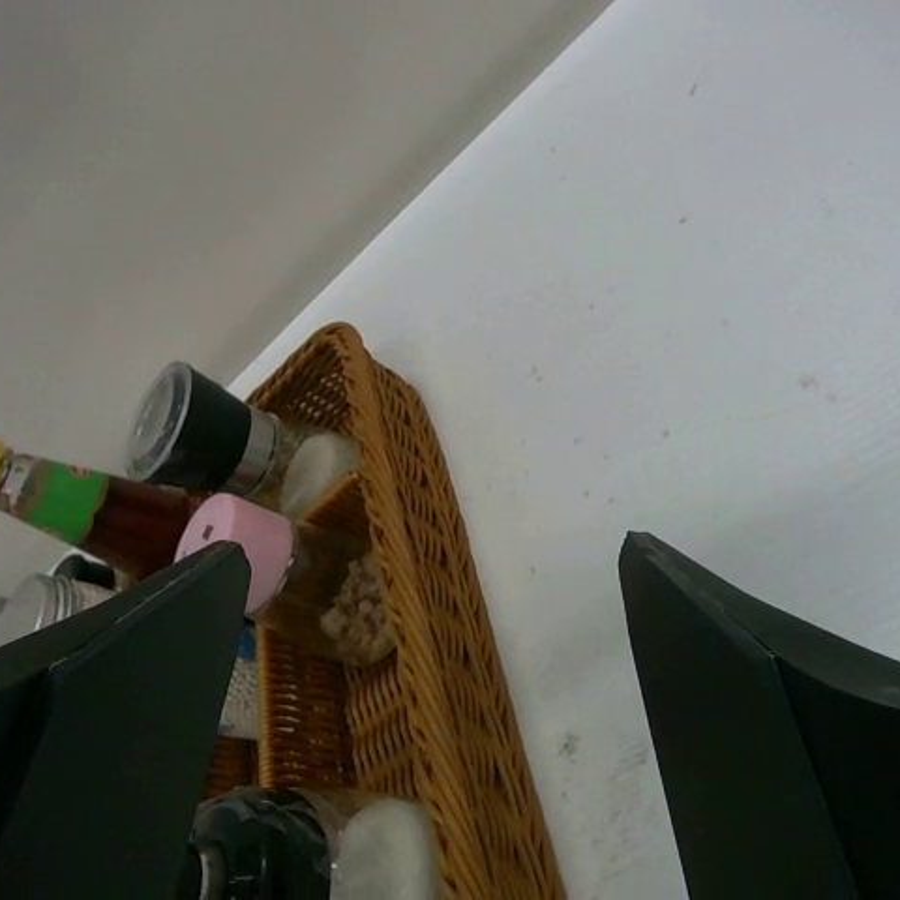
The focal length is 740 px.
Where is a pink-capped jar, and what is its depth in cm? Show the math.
Pixel: (314, 576)
Endpoints: (275, 628), (310, 525)
Apparent size = sqrt((310 - 275)^2 + (628 - 525)^2) = 109 px
Real size: about 5.0 cm
Depth = focal length * real size / apparent size = 740 * 5.0 / 109 = 33.9 cm
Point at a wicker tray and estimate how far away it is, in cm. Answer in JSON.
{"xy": [422, 722], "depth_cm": 26.6}
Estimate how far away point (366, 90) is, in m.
0.533
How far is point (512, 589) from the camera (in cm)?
34.7
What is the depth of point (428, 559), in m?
0.337
